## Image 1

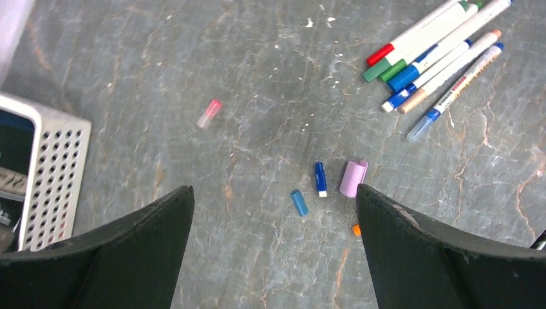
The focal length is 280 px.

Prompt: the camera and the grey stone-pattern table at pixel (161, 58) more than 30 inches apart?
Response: No

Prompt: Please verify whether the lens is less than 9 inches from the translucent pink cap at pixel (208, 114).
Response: No

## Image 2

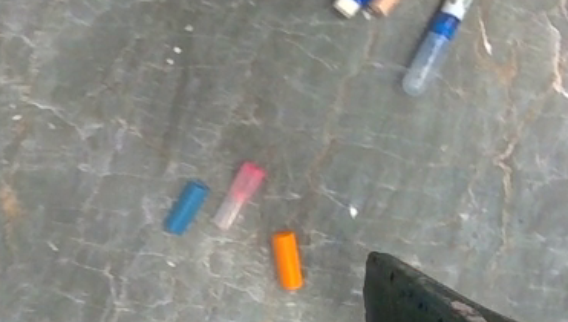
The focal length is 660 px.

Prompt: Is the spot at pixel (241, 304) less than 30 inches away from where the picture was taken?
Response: Yes

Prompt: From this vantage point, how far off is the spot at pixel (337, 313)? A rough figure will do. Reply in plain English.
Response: Estimated at 15 inches.

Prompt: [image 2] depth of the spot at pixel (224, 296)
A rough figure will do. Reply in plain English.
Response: 15 inches or so.

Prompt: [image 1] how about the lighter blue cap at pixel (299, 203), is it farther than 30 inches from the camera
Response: No

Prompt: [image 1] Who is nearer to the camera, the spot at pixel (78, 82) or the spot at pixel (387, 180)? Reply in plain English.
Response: I'd say the spot at pixel (387, 180).

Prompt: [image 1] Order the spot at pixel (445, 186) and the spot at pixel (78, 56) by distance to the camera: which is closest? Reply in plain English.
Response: The spot at pixel (445, 186) is closer.

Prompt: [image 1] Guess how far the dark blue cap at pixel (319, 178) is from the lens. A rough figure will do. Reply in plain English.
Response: About 13 inches from the camera.

